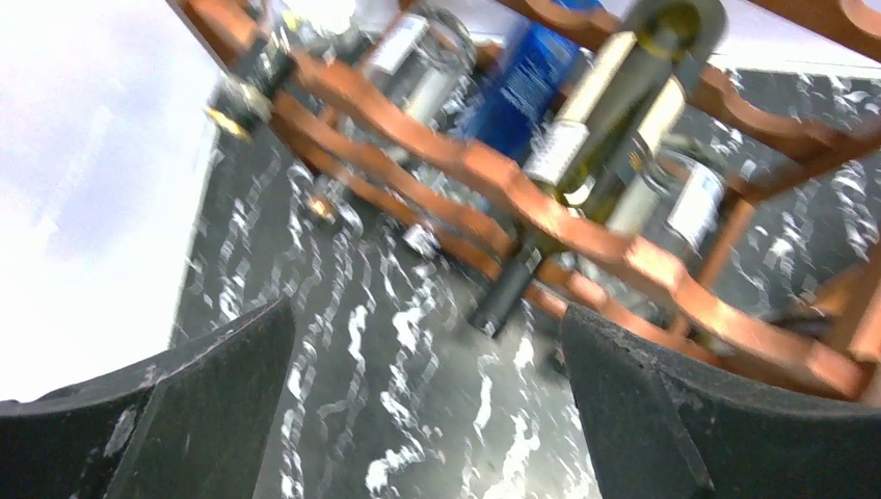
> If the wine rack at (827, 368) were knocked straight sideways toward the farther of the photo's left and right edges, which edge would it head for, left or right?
left
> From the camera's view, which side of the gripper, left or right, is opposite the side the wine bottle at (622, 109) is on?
left
